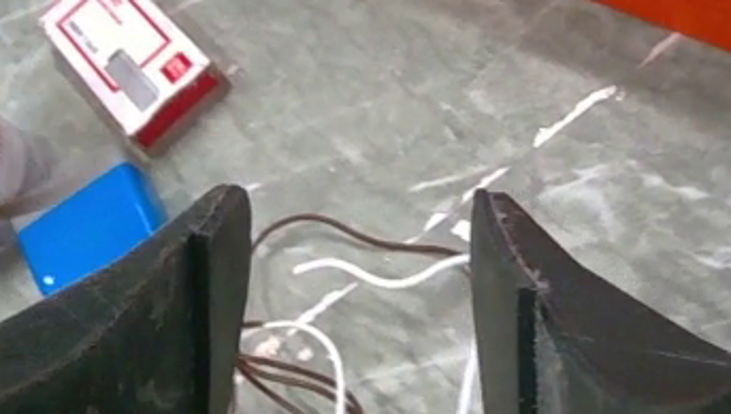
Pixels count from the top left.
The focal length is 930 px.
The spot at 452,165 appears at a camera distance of 28.8 centimetres.
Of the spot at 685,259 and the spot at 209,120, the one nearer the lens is the spot at 685,259.
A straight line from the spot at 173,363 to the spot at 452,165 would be 19.5 centimetres long.
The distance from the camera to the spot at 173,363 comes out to 10.2 centimetres.
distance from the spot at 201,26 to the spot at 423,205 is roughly 11.3 centimetres
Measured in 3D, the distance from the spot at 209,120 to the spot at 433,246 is 9.4 centimetres.
